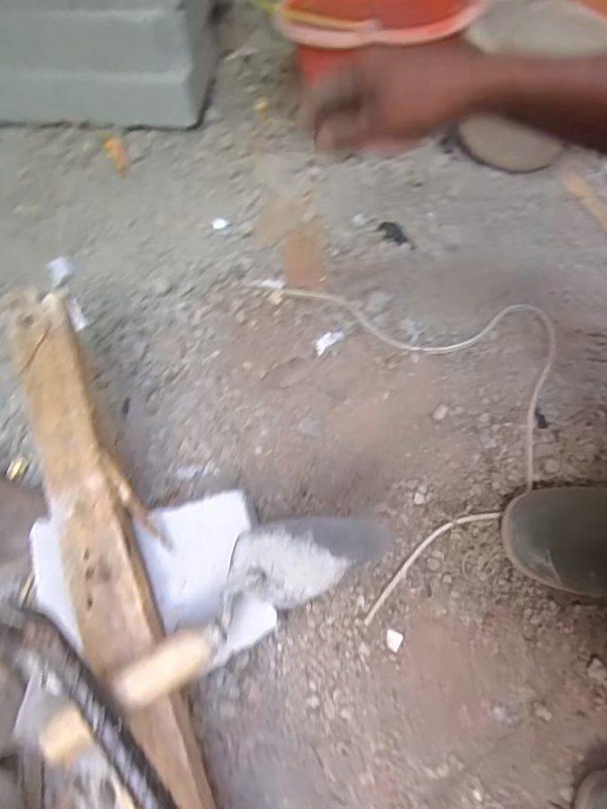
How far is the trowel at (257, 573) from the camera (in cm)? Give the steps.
Opposite edges: (39, 744), (375, 524)
Physical size ≈ 31.8 cm
Size in pixels = sqrt((375 - 39)^2 + (744 - 524)^2) = 402 px
Focal length ≈ 500 px
Distance = focal length * physical size / size in pixels = 500 * 31.8 / 402 = 39.6 cm
